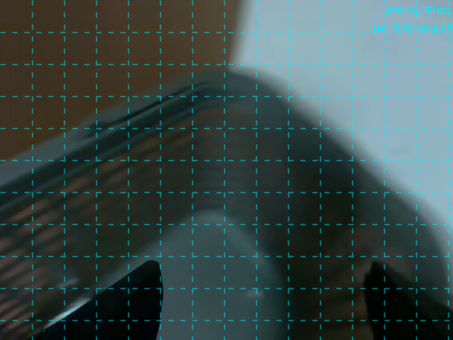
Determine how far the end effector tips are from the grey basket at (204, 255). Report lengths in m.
0.359 metres
